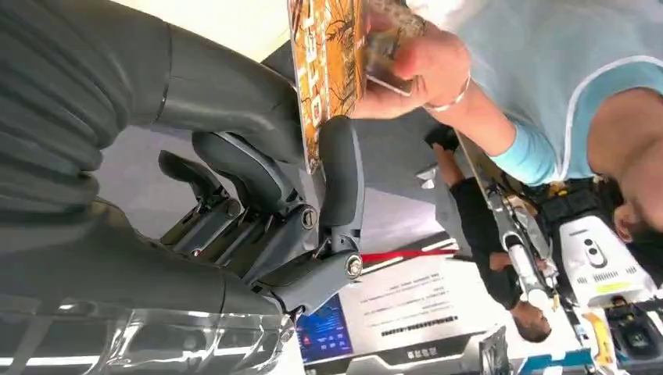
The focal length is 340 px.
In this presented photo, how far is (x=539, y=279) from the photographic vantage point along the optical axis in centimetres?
161.2

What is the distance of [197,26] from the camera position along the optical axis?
1.470 ft

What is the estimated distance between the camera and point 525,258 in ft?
5.346
